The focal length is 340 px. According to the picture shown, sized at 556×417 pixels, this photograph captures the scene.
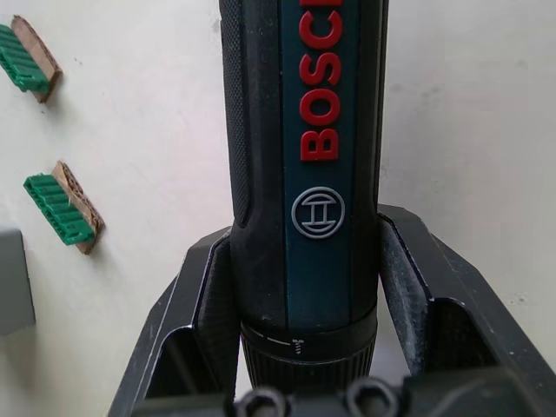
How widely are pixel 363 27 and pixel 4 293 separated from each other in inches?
9.72

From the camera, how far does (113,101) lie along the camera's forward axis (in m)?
0.160

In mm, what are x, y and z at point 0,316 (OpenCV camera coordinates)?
(-169, 67, 204)

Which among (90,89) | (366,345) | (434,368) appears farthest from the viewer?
(90,89)

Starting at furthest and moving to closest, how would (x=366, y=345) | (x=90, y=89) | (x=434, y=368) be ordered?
(x=90, y=89) > (x=366, y=345) > (x=434, y=368)

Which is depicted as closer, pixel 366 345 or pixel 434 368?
pixel 434 368

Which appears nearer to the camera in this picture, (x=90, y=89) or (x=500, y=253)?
(x=500, y=253)

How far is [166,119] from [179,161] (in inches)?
0.75

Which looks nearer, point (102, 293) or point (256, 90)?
point (256, 90)

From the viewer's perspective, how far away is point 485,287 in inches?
2.43

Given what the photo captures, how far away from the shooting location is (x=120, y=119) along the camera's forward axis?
0.159m

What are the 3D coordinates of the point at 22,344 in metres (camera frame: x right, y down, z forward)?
(-0.172, 0.093, 0.225)

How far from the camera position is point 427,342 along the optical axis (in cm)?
6.2

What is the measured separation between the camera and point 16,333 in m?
0.227

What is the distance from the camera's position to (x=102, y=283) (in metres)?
0.182

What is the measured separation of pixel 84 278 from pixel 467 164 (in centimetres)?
19.4

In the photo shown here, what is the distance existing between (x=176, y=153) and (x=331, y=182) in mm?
98

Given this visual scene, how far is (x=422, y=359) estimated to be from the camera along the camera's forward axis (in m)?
0.063

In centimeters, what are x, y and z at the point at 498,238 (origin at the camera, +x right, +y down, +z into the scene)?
(6.7, 1.0, 10.2)

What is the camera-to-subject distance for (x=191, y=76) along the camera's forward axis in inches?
5.44

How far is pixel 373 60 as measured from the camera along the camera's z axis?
0.066 meters

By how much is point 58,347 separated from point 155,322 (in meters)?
0.194

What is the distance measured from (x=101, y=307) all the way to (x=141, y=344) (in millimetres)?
147
